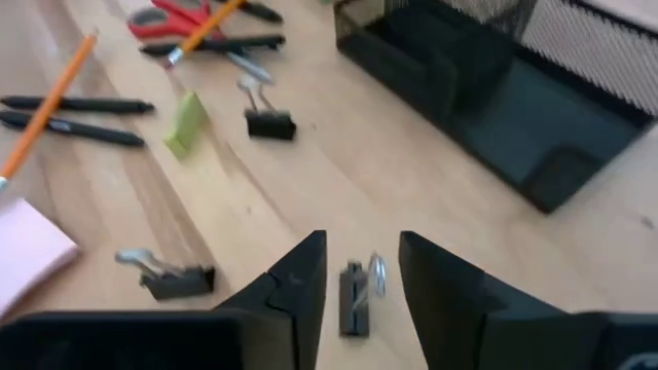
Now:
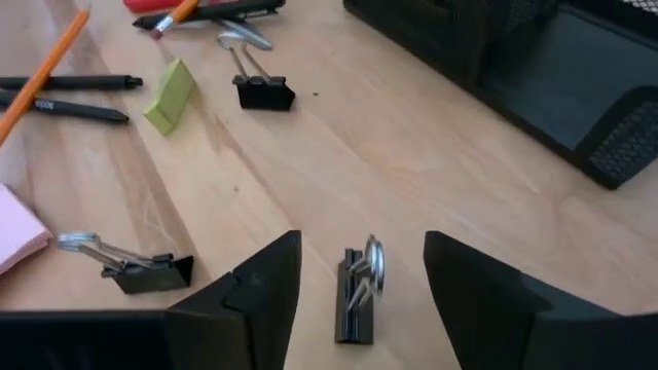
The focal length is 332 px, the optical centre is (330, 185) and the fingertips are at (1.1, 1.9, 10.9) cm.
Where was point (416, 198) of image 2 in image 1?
[400, 219]
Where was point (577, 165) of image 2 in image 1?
[522, 194]
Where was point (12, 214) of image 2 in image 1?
[40, 228]
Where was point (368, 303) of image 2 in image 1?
[367, 304]
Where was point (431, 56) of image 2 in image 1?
[412, 99]
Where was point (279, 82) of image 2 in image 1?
[285, 118]
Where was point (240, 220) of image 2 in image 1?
[253, 237]
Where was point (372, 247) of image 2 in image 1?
[376, 261]
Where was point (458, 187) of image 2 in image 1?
[432, 210]
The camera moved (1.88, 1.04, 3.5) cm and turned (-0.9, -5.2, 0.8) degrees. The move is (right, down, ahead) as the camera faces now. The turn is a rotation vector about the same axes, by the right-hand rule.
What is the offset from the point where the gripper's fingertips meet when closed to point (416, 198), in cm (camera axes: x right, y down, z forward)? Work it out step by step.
Match in image 1: (400, 219)
Lens distortion: small
Corrected for the turn = (400, 219) rotated by (0.9, 5.2, -0.8) degrees = (432, 213)
Disparity in x = 432 - 416 = 16 px
Pixels from centre = 432 - 330 = 102 px
Depth = (focal length × move right - pixels from centre × move ahead) / disparity = (332 × 1.88 - 102 × 3.5) / 16 = (624.16 - 357) / 16 = 267.16 / 16 = 16.7 cm
Right of the camera = (x - centre x) × depth / focal length = (416 - 330) × 16.7 / 332 = 4.3 cm
Down from the camera = (y - centre y) × depth / focal length = (198 - 185) × 16.7 / 332 = 0.7 cm
Offset = (right, down, depth) - fingertips = (4.3, 0.7, 16.7) - (1.1, 1.9, 10.9) = (3.2, -1.2, 5.8) cm
Is that point where the fingertips would close? no
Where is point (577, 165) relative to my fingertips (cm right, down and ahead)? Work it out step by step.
Match in image 1: (522, 194)
Lens distortion: small
Corrected for the turn = (522, 194) rotated by (0.9, 5.2, -0.8) degrees = (565, 186)
Disparity in y = 186 - 165 = 21 px
Pixels from centre = 186 - 185 = 1 px
Depth = (focal length × move down - pixels from centre × move ahead) / disparity = (332 × 1.04 - 1 × 3.5) / 21 = (345.28 - 3.5) / 21 = 341.78 / 21 = 16.3 cm
Right of the camera ≈ 12.3 cm
Down from the camera ≈ -1.0 cm
Offset = (right, down, depth) - fingertips = (12.3, -1.0, 16.3) - (1.1, 1.9, 10.9) = (11.2, -2.9, 5.4) cm
Is that point where the fingertips would close? no
